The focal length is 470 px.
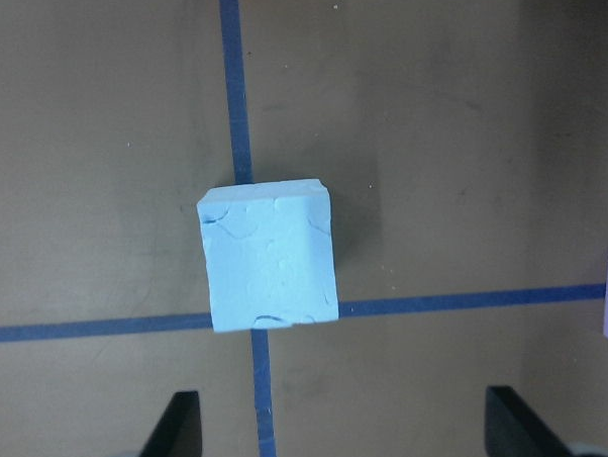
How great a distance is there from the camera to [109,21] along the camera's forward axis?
24.1 cm

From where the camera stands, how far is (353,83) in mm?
253

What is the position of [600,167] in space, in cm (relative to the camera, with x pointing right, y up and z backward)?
(17.0, 3.5, -26.8)

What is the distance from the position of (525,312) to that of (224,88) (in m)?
0.220

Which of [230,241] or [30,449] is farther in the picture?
[30,449]

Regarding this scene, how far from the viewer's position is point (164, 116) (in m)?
0.253

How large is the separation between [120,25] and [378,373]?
244 millimetres

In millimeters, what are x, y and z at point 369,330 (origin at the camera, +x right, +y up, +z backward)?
(39, -61, -284)

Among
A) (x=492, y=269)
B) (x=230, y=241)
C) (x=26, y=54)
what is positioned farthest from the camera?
(x=492, y=269)

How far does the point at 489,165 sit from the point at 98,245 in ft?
0.740

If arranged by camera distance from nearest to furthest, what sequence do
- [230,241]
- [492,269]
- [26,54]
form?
[230,241]
[26,54]
[492,269]

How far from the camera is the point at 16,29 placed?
9.46 inches

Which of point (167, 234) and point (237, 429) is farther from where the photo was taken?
point (237, 429)

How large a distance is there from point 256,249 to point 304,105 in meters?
0.090

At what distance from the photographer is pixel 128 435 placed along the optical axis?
0.293m

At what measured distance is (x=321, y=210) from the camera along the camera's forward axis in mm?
208

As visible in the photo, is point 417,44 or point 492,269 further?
point 492,269

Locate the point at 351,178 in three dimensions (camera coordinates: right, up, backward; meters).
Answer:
(0.027, 0.028, -0.264)

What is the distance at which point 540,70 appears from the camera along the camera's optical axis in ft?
0.836

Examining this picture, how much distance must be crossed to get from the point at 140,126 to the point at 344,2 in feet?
0.413

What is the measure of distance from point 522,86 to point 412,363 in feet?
0.566

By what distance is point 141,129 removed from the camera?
0.832ft

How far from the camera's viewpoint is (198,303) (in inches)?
10.89
